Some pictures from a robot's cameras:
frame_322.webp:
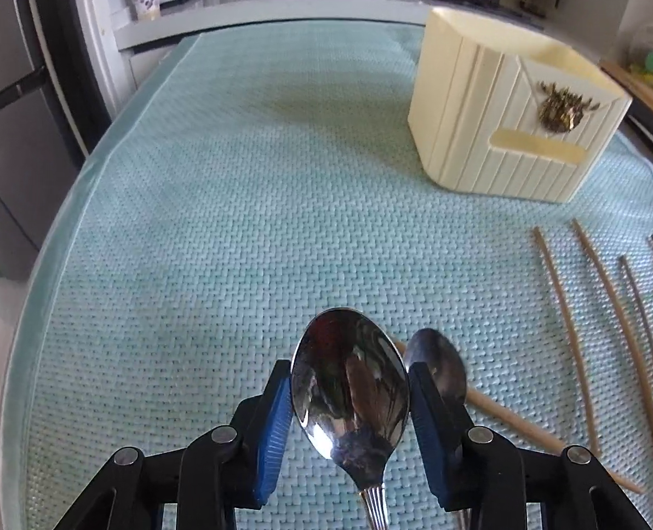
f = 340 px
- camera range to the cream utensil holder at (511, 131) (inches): 8
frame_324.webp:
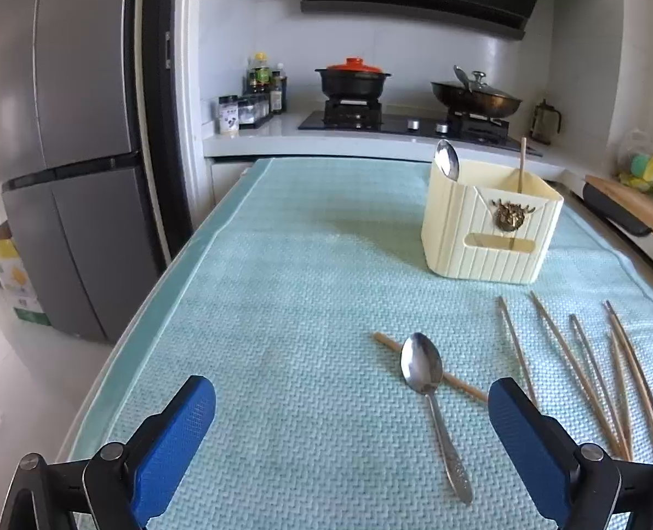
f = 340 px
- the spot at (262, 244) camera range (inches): 19
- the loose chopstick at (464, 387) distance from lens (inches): 10
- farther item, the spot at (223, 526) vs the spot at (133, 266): spot at (133, 266)
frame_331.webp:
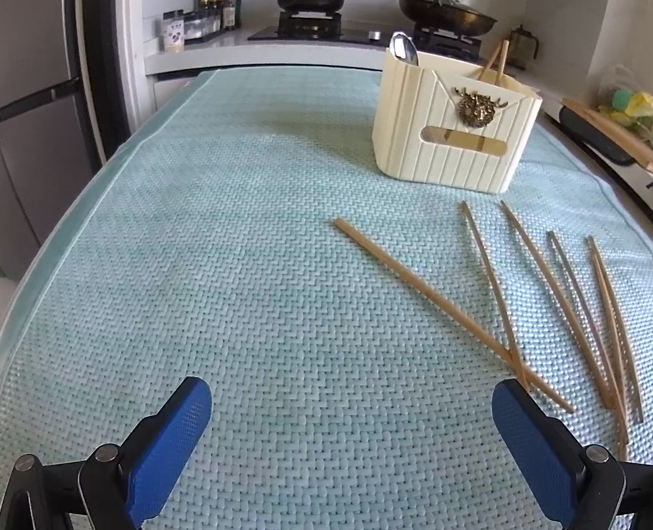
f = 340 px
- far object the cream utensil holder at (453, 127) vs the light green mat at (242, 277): cream utensil holder
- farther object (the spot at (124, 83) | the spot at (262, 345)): spot at (124, 83)
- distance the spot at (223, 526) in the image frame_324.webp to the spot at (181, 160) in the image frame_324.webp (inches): 33
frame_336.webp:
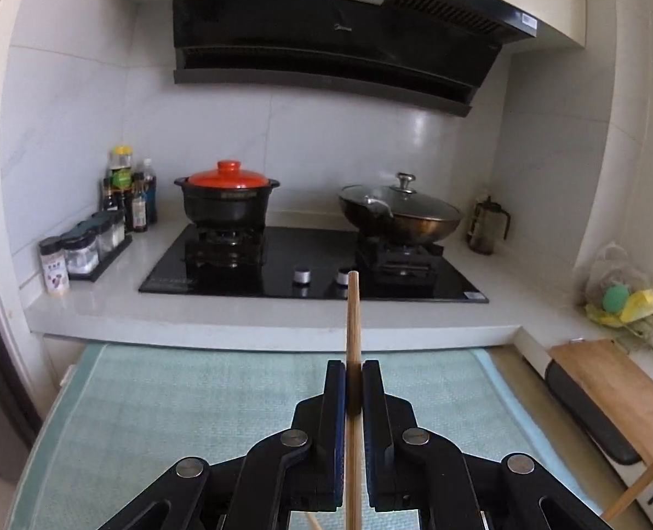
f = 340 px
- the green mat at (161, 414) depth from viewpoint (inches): 16
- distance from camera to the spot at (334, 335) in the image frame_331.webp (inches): 8
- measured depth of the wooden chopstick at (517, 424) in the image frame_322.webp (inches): 6
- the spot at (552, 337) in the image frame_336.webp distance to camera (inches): 23
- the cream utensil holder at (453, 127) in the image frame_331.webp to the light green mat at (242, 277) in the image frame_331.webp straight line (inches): 10
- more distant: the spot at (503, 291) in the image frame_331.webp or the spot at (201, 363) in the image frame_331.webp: spot at (503, 291) in the image frame_331.webp
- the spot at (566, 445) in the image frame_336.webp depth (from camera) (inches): 16
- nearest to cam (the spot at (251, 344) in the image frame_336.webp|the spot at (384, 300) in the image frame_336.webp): spot at (251, 344) in the image frame_336.webp
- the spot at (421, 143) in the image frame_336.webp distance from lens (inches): 41
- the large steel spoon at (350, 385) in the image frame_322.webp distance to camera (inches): 4
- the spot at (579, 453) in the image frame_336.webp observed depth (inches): 15
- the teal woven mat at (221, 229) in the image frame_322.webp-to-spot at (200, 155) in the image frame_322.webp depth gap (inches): 2
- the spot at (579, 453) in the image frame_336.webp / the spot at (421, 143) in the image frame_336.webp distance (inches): 39
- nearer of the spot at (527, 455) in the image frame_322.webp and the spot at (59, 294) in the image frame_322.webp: spot at (527, 455) in the image frame_322.webp
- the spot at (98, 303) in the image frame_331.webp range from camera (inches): 8
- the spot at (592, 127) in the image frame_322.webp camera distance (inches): 7
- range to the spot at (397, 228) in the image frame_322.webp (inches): 9
